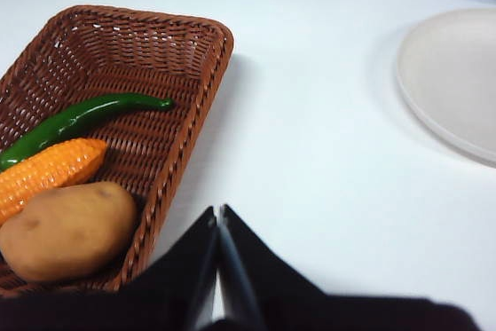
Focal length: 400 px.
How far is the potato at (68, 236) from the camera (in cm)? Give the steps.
True size ≈ 6.2 cm
Edges: (60, 188), (75, 276)
Size in the image = √((75 − 60)² + (276 − 188)²) = 89 px
Depth = focal length × true size / size in the image = 400 × 6.2 / 89 = 27.9 cm
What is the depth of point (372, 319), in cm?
5.4
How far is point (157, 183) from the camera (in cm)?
29.1
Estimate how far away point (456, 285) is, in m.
0.292
